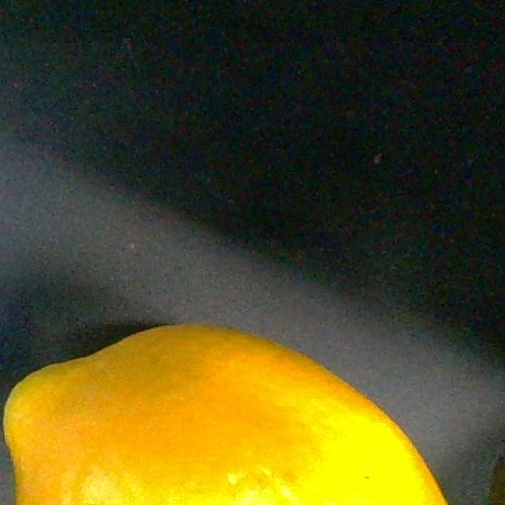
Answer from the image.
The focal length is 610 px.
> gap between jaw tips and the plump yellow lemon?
1.0 inches
